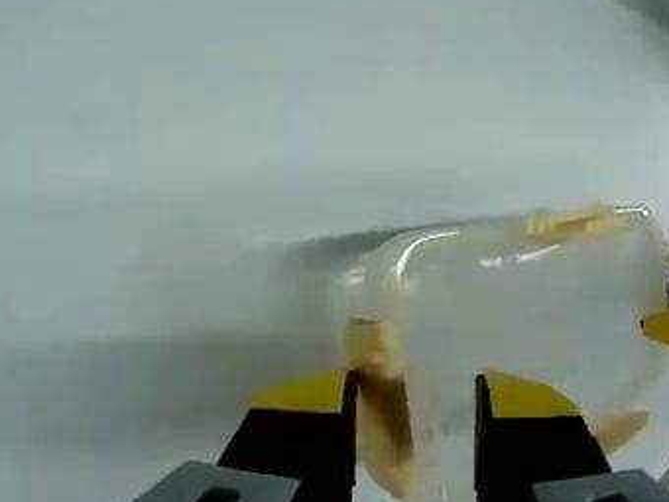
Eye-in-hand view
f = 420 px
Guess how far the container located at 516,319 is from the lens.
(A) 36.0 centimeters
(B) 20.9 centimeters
(B)
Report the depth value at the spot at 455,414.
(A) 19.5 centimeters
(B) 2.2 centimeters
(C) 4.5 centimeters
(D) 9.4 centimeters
(A)
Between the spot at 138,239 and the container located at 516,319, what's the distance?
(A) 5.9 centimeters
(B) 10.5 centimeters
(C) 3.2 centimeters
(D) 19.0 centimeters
(D)
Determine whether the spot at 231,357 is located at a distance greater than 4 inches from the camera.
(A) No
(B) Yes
(B)
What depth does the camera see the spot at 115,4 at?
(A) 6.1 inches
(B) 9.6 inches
(A)
